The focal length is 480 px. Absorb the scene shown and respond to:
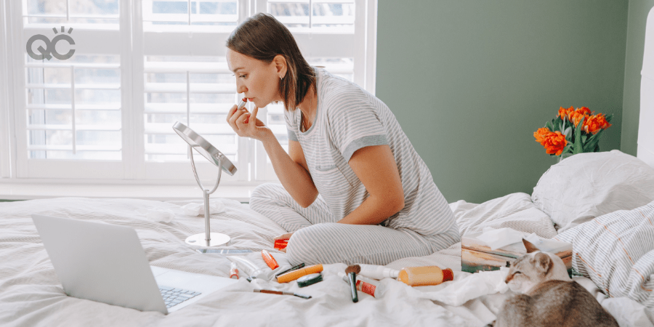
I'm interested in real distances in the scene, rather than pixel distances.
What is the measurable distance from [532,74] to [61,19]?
2267 millimetres

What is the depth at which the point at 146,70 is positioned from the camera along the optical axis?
2367 millimetres

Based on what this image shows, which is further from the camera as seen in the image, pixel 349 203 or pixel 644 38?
pixel 644 38

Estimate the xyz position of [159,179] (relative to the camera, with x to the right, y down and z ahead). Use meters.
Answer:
(-0.85, 0.08, 2.46)

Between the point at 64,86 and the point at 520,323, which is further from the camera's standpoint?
the point at 64,86

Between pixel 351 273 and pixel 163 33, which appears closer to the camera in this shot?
pixel 351 273

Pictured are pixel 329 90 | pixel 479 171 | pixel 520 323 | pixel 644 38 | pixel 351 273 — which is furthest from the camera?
pixel 479 171

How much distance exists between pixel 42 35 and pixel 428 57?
73.6 inches

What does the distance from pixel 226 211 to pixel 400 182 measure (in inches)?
25.4

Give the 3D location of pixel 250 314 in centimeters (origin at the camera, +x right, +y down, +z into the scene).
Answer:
(-12, 24, 76)

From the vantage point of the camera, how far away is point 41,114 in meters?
2.44

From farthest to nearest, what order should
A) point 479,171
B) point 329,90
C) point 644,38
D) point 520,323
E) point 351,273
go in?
point 479,171, point 644,38, point 329,90, point 351,273, point 520,323

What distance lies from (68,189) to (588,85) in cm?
249

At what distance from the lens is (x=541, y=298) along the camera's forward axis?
656mm

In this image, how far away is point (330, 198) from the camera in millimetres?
1398

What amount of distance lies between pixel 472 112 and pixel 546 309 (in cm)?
173

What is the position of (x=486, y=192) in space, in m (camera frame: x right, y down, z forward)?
(0.77, 0.14, 2.32)

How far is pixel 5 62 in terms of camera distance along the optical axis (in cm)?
238

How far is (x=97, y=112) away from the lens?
2396 millimetres

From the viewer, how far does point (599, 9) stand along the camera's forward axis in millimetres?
2148

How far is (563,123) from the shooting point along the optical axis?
1.91 m

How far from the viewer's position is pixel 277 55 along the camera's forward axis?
1.29 m

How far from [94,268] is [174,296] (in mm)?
141
